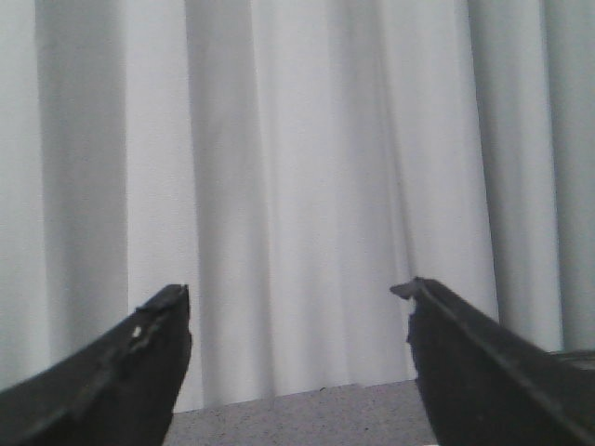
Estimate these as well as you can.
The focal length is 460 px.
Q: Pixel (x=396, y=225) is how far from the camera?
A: The depth is 62.0 cm.
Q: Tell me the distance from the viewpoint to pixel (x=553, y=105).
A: 65.5 cm, roughly.
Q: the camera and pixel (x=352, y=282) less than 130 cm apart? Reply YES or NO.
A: YES.
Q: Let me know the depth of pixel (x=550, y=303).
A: Depth: 64.6 cm.
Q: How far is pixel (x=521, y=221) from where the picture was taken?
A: About 64.3 cm.
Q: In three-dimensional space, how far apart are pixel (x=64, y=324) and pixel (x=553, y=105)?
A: It's about 71.6 cm.
